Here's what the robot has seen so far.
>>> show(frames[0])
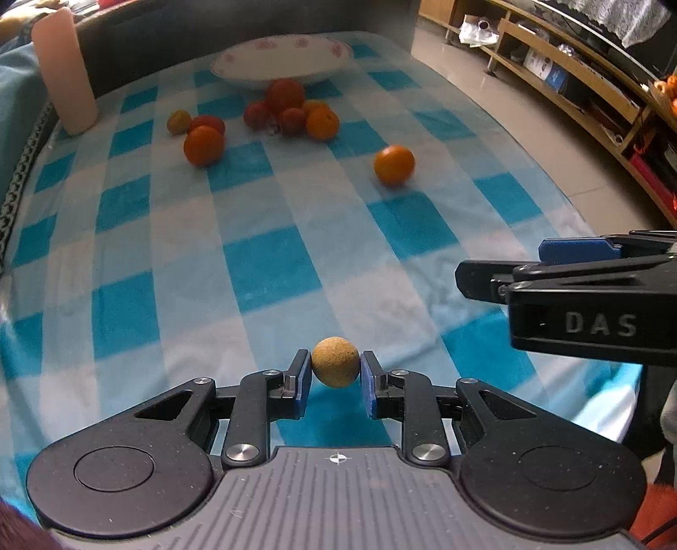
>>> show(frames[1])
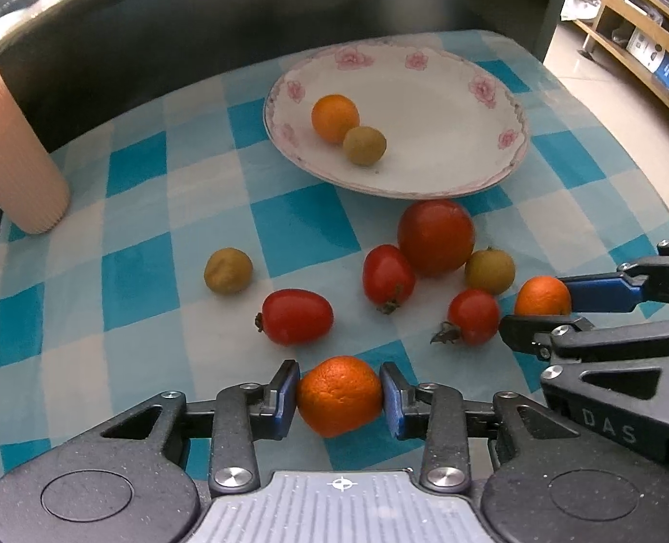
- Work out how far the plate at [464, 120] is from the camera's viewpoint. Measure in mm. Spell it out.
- Two hundred forty-eight millimetres.
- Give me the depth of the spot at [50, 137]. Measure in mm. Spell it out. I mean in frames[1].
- Two hundred sixty-one millimetres.
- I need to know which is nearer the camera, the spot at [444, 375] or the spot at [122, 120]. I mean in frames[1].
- The spot at [444, 375].
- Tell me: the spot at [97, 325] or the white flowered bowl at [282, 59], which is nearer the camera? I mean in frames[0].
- The spot at [97, 325].
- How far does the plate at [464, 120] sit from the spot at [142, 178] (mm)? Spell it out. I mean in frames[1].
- Two hundred fifty-two millimetres.
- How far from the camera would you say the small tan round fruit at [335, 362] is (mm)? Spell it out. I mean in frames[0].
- One hundred forty-four millimetres.
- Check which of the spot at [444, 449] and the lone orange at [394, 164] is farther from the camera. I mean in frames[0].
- The lone orange at [394, 164].
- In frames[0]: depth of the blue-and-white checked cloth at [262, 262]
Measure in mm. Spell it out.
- Two hundred twelve millimetres.
